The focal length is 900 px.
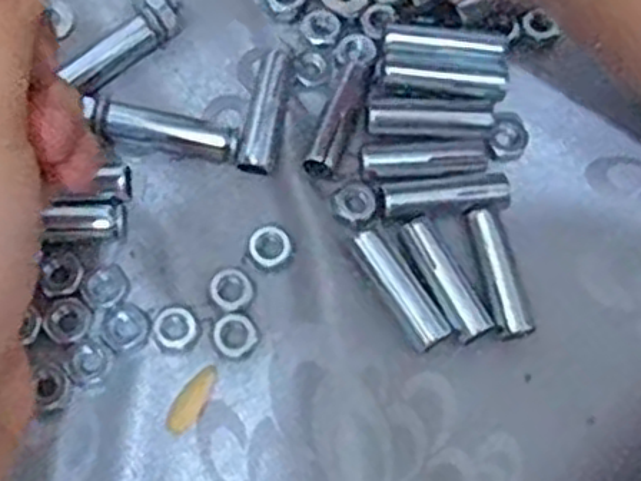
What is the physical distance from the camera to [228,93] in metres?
0.291

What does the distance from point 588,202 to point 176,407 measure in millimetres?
142

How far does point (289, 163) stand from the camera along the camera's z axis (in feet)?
0.928

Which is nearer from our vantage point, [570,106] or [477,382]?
[477,382]

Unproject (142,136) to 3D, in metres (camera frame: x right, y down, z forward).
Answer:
(-0.055, -0.032, 0.277)

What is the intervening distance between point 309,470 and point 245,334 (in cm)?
4.3

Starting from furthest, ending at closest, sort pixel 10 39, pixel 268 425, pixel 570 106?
pixel 570 106 → pixel 268 425 → pixel 10 39

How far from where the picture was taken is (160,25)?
286 millimetres

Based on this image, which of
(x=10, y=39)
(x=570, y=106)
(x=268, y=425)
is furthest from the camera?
(x=570, y=106)

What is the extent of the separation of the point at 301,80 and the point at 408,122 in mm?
38

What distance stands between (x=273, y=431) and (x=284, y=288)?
0.042 m

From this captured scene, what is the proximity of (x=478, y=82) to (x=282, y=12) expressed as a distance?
7.0 centimetres

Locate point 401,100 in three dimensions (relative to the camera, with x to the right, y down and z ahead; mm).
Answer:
(25, -44, 282)

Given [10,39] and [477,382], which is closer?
[10,39]

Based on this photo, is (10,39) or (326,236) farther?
(326,236)

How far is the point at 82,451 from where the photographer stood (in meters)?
0.250

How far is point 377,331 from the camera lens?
266 mm

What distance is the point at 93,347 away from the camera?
25.8 cm

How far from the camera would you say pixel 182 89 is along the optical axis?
29.1 centimetres

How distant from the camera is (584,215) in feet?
0.934

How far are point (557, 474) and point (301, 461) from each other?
7.4 cm

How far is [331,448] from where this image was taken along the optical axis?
9.91 inches

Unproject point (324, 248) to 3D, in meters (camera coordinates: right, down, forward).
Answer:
(0.001, 0.002, 0.274)
